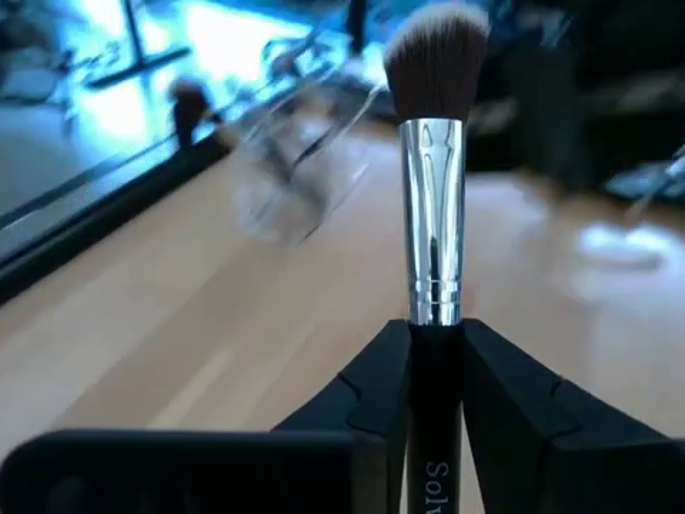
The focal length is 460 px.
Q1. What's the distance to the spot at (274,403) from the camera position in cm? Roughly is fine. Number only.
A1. 28

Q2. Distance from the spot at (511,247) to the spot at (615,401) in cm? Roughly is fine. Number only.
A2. 16

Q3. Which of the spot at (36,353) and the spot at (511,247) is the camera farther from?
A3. spot at (511,247)

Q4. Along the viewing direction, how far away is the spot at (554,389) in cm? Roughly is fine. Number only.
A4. 7

